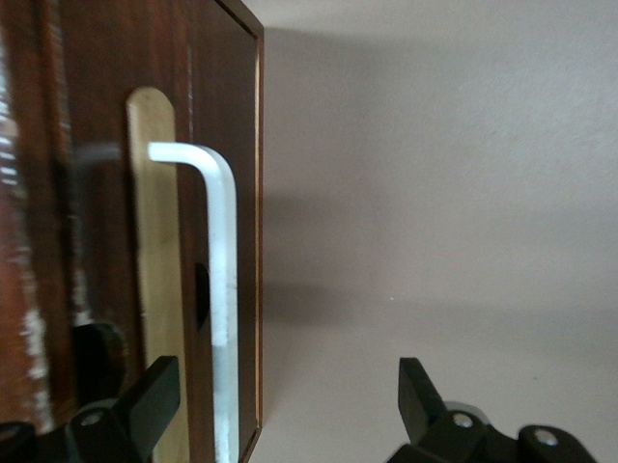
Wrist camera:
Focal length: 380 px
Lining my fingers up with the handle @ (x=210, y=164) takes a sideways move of 29 mm left.
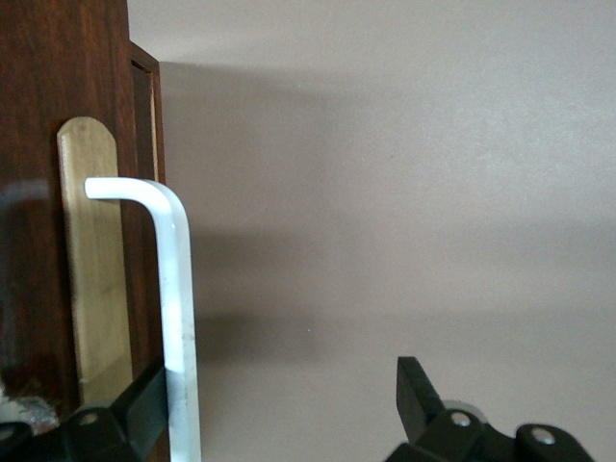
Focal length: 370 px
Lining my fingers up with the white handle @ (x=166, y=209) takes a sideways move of 39 mm left.
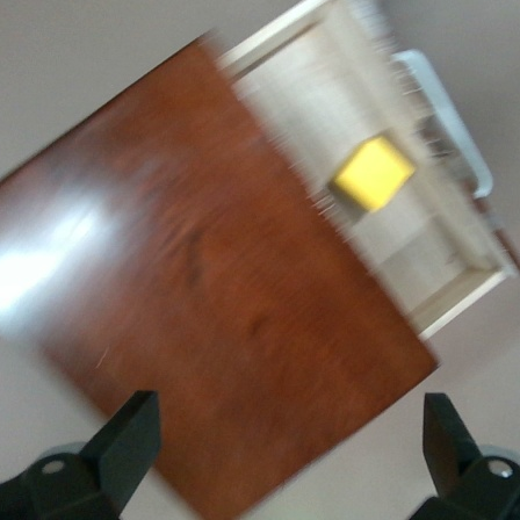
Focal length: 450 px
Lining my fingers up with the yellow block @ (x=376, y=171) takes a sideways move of 64 mm right.
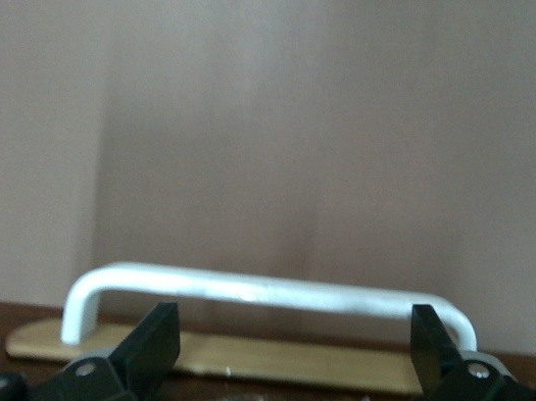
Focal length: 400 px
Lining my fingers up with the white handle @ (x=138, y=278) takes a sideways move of 65 mm left.
